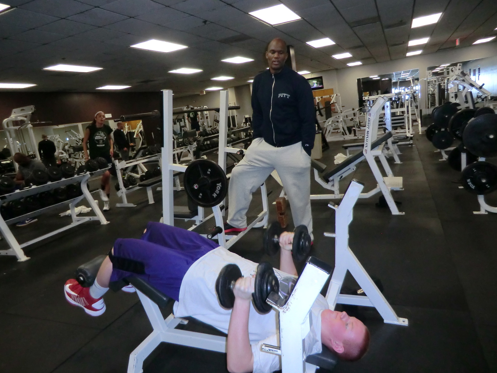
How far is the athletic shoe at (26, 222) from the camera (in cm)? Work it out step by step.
Edge pixels: (16, 226), (36, 218)
Real span across the line of sight ≈ 37.5 cm
Span in the image = √((36 − 16)² + (226 − 218)²) = 22 px
Focal length ≈ 340 px
Distance from the camera = focal length × real span ÷ span in the image = 340 × 37.5 ÷ 22 = 579.5 cm
